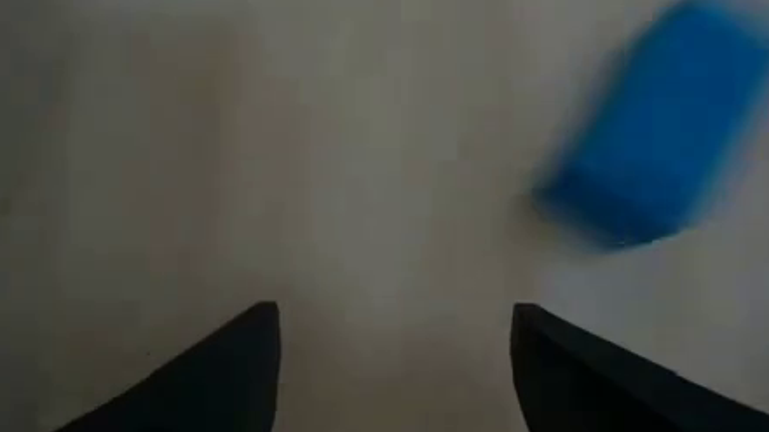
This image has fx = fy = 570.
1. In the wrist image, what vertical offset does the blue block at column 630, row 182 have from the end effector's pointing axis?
1.9 centimetres up
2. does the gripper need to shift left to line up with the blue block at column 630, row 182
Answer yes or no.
No
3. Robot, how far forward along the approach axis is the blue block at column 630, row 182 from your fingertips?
3.6 centimetres
